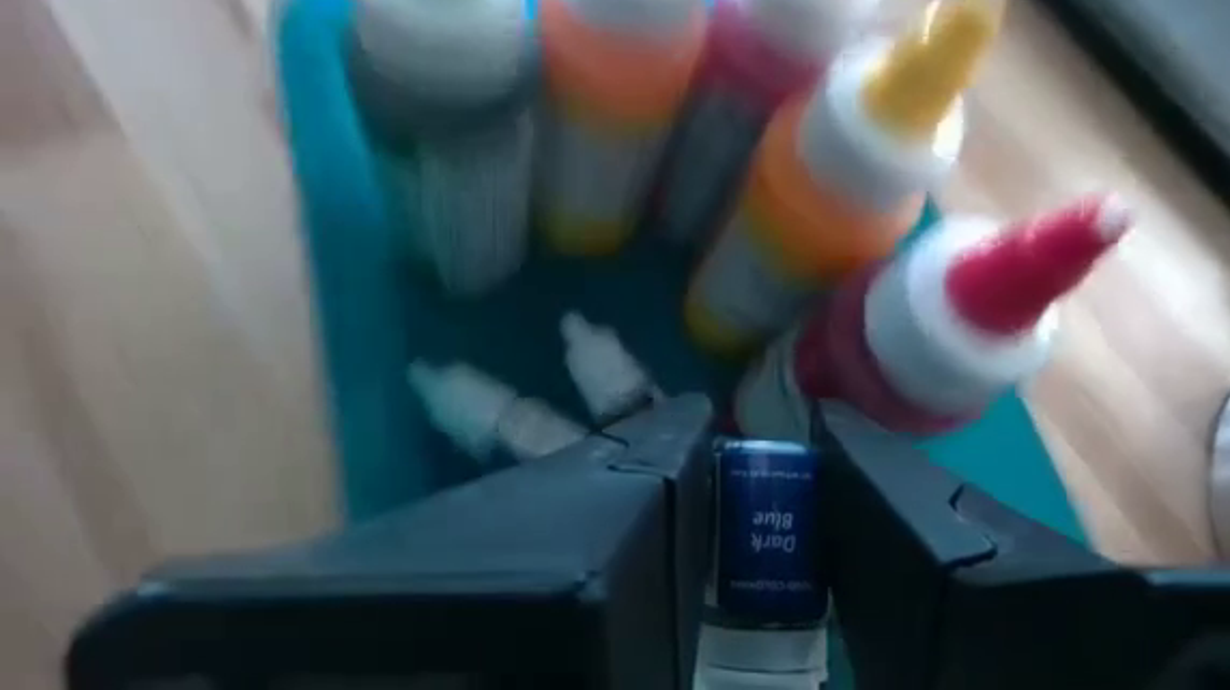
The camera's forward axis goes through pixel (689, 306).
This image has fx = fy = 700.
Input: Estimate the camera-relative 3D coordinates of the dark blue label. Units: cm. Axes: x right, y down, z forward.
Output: (0.8, 3.5, 8.4)
